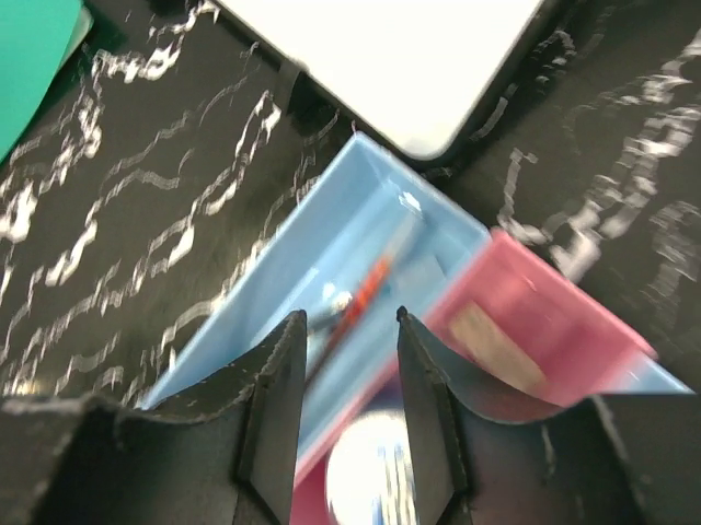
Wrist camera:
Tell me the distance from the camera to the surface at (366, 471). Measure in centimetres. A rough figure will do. It's roughly 18 centimeters from the lens.
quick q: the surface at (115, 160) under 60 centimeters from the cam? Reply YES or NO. YES
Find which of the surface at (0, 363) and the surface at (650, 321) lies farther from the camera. The surface at (0, 363) is further.
